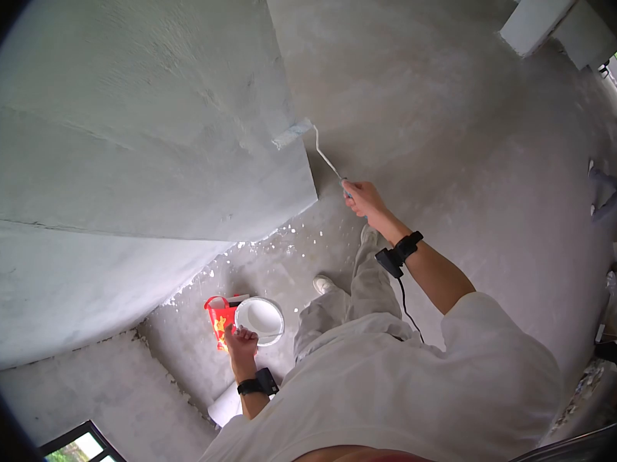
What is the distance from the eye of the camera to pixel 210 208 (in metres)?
0.668

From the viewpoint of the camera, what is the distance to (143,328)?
5.117 feet

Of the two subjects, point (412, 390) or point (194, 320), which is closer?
point (412, 390)

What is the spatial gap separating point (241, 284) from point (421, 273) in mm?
1415

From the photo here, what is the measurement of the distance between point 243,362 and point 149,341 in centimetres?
172.6

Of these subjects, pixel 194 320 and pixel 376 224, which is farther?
pixel 194 320

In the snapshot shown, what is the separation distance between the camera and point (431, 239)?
1497 millimetres

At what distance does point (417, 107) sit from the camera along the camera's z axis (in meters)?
1.612

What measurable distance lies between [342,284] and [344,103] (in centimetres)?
142.0

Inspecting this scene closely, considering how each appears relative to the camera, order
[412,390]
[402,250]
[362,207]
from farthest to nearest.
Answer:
[362,207] → [402,250] → [412,390]

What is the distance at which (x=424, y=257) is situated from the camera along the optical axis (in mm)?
419

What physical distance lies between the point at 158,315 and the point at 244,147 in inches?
69.74

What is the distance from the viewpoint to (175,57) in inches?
7.93

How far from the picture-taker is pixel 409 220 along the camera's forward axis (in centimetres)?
152.5

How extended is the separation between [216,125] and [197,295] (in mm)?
1536

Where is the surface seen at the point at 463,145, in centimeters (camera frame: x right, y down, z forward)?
(133.5, -73.3, 163.3)

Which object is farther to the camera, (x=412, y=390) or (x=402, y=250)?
(x=402, y=250)

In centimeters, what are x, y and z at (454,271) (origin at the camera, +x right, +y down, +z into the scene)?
(28.3, 8.2, 39.5)

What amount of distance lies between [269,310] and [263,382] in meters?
0.311

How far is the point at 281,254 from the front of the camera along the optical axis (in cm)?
158.0

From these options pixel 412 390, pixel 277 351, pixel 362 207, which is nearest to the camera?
pixel 412 390

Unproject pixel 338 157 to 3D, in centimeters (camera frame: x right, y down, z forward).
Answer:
(21.7, -53.3, 164.7)

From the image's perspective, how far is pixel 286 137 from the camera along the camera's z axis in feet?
1.812
